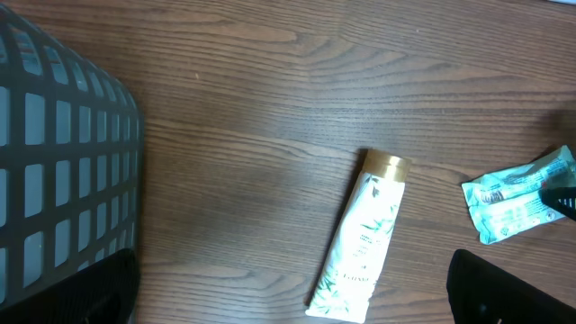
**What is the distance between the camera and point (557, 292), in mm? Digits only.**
374

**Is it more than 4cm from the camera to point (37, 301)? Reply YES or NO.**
YES.

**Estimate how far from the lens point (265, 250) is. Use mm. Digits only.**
348

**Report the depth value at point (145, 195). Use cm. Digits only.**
33.7

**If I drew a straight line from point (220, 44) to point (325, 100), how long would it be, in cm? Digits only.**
13.3

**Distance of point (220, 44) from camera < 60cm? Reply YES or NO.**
YES.

